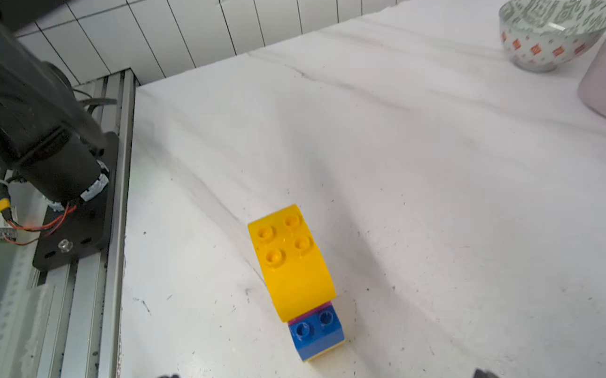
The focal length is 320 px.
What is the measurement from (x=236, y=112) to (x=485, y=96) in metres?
0.325

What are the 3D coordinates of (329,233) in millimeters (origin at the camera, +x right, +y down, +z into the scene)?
(25, 40, 290)

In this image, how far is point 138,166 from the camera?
1.348 feet

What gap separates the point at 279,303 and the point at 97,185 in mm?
298

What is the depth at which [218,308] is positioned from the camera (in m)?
0.260

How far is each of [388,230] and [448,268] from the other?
59 mm

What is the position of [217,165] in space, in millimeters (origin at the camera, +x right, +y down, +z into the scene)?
(-101, -24, 386)

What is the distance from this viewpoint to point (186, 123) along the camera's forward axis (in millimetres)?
462

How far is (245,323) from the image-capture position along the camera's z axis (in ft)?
0.809

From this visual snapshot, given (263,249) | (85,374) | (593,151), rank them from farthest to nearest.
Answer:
(593,151) → (85,374) → (263,249)

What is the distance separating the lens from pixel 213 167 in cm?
38.5

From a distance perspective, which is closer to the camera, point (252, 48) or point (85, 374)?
point (85, 374)

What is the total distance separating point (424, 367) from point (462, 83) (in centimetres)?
34.7

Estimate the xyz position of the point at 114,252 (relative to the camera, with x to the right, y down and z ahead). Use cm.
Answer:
(-18.5, 6.0, 32.2)

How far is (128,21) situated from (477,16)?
0.582 meters

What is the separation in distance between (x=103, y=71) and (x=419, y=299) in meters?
0.630

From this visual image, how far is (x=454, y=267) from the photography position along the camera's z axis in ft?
0.805

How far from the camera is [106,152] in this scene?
427mm

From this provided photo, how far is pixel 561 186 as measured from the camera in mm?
278

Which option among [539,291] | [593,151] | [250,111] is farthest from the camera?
[250,111]

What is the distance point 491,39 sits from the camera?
1.561 feet

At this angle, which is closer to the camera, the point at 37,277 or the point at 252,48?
the point at 37,277

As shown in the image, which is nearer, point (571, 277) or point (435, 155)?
point (571, 277)
